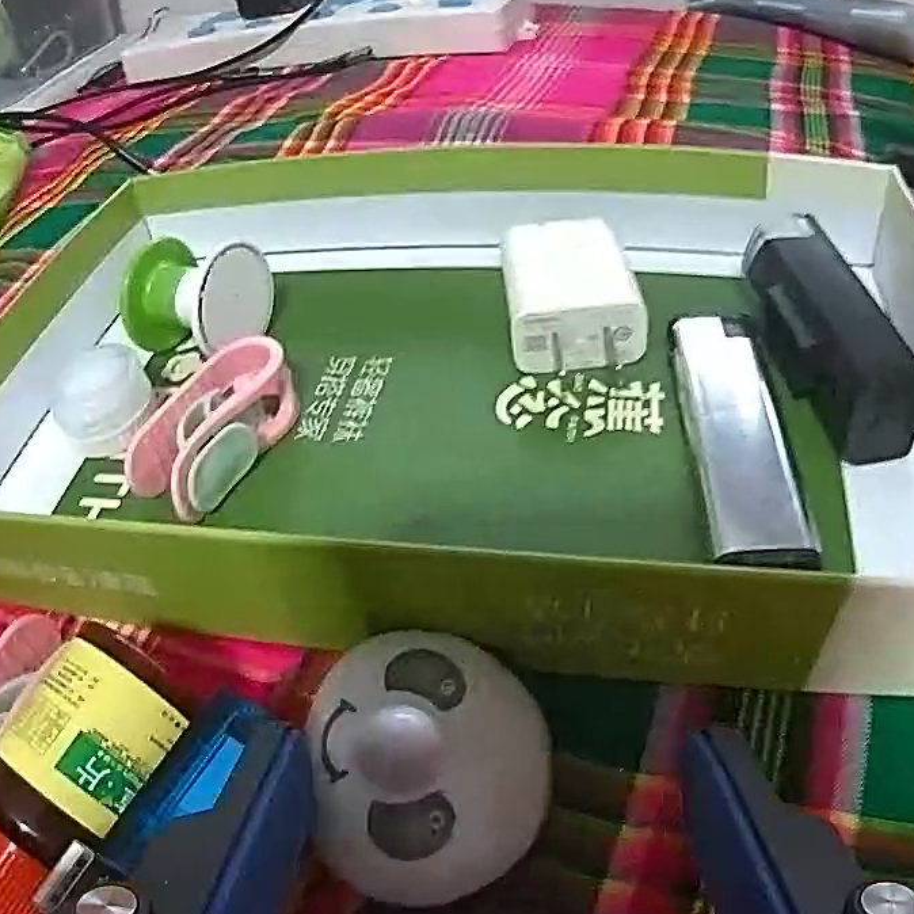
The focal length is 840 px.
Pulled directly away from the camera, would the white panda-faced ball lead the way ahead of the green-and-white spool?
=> no
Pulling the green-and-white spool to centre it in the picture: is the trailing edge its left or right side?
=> left
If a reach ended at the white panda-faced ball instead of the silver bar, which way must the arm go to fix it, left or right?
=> right
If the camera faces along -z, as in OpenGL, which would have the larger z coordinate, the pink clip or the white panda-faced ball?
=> the white panda-faced ball
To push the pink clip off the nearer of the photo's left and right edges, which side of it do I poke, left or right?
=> right
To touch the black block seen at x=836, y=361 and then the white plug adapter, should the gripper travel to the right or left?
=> left
